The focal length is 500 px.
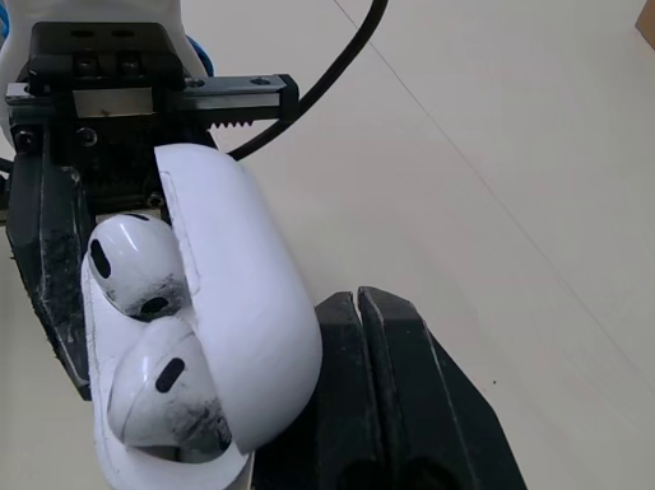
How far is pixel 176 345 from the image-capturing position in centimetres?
6.1

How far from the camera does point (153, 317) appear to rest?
7.0cm

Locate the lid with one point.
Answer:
(241, 294)

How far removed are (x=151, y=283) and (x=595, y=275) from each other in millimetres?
303

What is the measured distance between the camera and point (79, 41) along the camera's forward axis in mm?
128

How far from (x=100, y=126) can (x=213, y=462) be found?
10.3 cm

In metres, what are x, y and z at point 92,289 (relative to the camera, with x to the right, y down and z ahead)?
(-0.036, 0.007, 0.074)

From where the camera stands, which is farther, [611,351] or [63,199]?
[611,351]

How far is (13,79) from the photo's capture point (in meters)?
0.134

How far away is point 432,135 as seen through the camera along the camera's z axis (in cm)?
39.7

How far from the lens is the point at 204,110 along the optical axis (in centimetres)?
14.3

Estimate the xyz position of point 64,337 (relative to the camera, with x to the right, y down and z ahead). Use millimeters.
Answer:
(-48, 17, 89)

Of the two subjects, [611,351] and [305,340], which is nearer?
[305,340]

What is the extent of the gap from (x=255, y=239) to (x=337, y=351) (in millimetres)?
19

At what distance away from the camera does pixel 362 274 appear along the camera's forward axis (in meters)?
0.296

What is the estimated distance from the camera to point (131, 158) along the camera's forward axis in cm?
13.9

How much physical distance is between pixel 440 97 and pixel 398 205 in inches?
5.85

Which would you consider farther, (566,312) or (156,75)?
(566,312)
